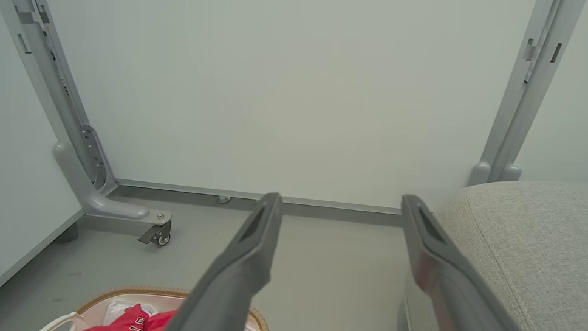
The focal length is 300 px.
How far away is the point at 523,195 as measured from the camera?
0.343 metres

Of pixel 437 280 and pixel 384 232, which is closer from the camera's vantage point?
pixel 437 280

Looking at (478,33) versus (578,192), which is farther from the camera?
(478,33)

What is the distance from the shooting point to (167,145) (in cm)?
78.6

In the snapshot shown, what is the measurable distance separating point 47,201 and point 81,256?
0.159 m

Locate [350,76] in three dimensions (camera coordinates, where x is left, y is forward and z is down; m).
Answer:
(-0.117, 0.605, -0.182)

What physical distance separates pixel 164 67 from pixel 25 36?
245 mm

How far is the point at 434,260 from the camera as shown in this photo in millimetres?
75

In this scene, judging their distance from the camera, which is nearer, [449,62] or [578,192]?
[578,192]

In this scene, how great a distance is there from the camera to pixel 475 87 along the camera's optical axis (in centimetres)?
56.2

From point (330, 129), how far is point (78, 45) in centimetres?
57.8

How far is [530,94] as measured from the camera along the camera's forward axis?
21.42 inches

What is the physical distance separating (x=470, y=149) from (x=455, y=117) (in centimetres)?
8.6

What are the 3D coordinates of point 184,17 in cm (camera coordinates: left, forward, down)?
(21.4, 61.9, -29.0)

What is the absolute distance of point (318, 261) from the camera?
0.698 metres

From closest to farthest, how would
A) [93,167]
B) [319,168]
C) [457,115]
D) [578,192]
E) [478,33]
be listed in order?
[578,192] < [478,33] < [457,115] < [319,168] < [93,167]

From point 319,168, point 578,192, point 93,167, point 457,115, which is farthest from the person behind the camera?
point 93,167

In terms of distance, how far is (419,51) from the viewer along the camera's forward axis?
55.5 centimetres

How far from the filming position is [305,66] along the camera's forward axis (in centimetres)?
61.6

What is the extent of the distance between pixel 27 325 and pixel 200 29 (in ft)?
2.182

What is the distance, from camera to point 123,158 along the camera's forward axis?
836 millimetres

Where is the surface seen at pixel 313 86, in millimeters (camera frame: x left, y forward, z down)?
(-43, 632, -165)

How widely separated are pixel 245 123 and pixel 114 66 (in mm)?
309
